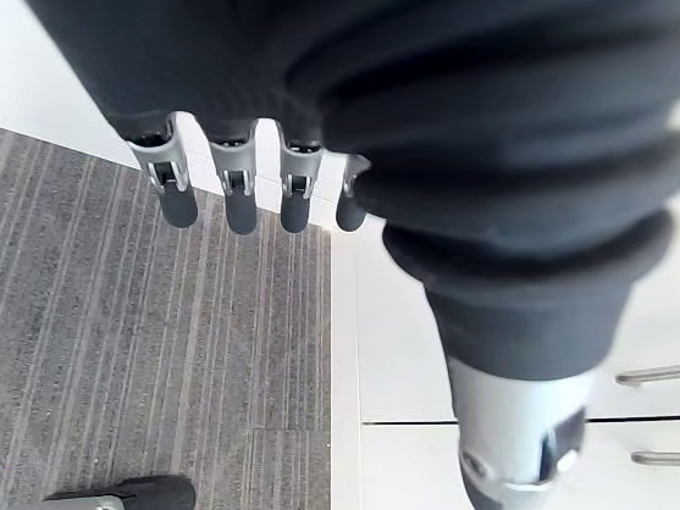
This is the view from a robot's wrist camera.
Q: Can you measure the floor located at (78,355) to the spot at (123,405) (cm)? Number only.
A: 9.7
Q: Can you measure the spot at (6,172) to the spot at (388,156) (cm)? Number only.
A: 72.5
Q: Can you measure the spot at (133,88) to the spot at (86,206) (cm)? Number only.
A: 64.2
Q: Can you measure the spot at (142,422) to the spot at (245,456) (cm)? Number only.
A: 17.1
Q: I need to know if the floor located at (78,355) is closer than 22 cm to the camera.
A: nope
